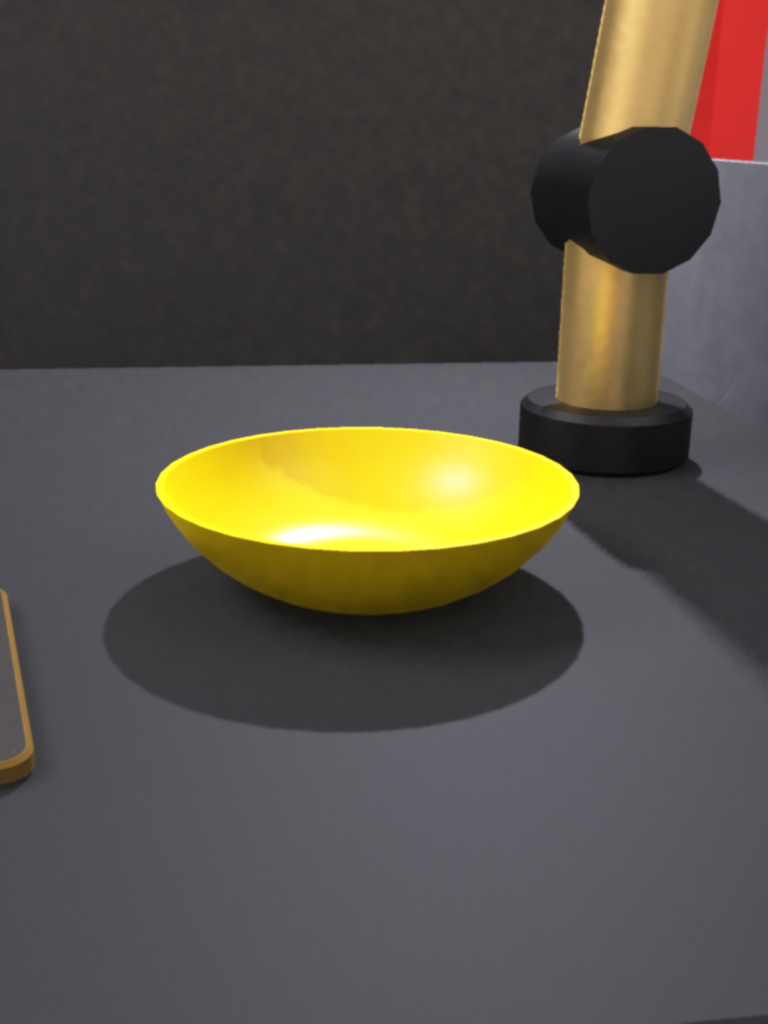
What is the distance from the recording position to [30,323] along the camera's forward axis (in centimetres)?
95.8

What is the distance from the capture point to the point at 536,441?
26.47 inches

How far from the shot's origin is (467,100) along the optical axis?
95.3cm

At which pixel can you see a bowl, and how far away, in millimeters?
(367, 510), 559 millimeters

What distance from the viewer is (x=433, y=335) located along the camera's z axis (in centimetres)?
101.0

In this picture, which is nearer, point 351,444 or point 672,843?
point 672,843

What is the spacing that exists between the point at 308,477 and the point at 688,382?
16.76 inches

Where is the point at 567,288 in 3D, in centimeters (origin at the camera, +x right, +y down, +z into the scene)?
(10.4, -12.7, 66.2)

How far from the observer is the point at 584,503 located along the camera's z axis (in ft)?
2.009

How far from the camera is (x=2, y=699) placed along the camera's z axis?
37.9 centimetres

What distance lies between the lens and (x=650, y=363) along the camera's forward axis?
662 millimetres

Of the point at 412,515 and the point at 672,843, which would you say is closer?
the point at 672,843

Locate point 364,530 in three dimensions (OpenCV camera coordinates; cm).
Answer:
(-0.9, 0.9, 55.1)

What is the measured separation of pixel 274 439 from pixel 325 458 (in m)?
0.027

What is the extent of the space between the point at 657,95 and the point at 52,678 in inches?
16.90

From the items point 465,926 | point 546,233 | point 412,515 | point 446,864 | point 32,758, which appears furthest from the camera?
point 546,233

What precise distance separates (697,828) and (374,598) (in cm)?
15.0

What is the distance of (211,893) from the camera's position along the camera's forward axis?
0.298m
